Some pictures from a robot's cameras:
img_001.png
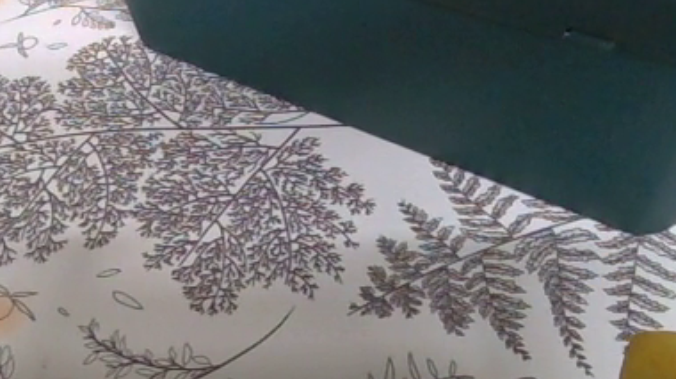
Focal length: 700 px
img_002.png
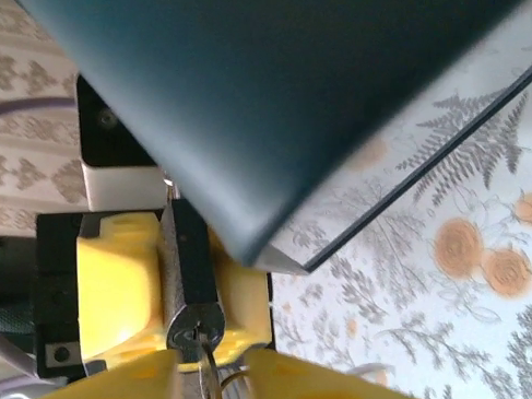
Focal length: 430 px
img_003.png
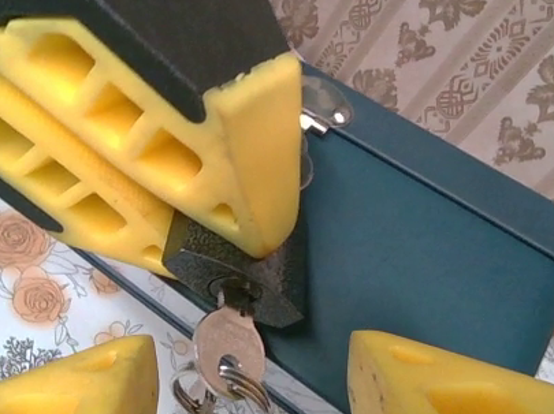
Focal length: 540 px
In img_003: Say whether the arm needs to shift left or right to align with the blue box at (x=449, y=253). right
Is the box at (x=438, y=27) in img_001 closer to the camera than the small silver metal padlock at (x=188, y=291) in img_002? No
